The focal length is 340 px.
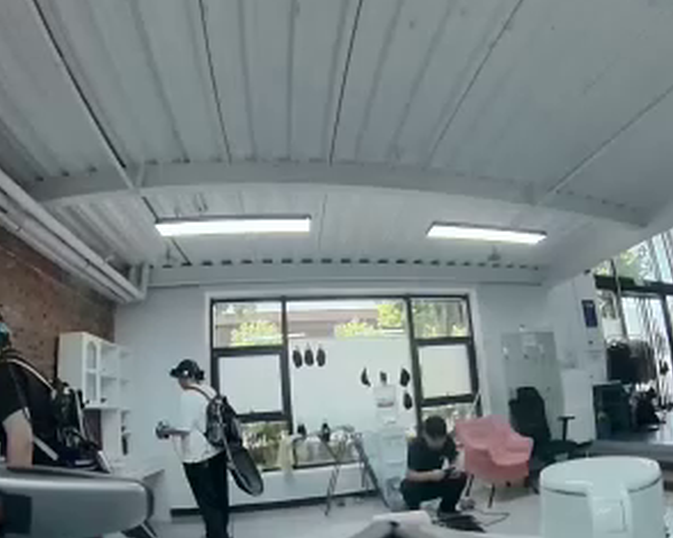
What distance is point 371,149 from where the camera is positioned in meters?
2.512

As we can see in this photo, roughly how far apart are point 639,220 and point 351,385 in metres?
3.862

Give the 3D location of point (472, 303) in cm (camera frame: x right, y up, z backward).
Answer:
(183.0, -41.7, -444.6)

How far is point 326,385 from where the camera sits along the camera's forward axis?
164.68 inches

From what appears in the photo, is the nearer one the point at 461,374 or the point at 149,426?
the point at 149,426

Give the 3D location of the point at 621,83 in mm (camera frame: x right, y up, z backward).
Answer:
(1648, 1264, -1670)

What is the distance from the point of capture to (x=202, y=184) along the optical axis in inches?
97.81

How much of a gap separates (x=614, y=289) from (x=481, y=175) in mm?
3429

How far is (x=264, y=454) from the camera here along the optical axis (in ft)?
12.645

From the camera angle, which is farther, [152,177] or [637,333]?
[637,333]

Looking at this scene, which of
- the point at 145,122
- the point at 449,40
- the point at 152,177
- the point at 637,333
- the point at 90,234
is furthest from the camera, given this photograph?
the point at 637,333

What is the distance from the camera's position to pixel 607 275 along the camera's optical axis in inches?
169.92

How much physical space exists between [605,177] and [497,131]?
123.8 cm

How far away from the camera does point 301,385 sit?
4176mm

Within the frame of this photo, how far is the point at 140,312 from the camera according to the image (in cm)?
408.2

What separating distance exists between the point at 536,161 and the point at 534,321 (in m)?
2.669

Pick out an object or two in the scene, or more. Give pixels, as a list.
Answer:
- kettle (605, 513)

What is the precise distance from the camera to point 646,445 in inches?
90.89
